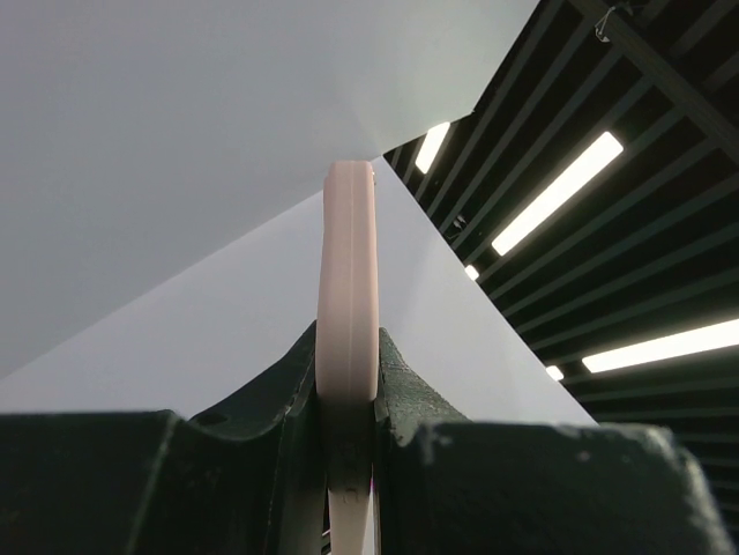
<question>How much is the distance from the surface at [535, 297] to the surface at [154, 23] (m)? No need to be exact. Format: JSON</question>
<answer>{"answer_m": 2.7}</answer>
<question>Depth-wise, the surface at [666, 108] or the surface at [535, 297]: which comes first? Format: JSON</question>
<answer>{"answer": "surface at [666, 108]"}</answer>
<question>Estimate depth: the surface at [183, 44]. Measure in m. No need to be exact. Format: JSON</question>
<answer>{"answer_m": 0.5}</answer>
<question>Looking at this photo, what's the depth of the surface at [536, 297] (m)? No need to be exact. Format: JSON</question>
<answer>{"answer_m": 2.8}</answer>
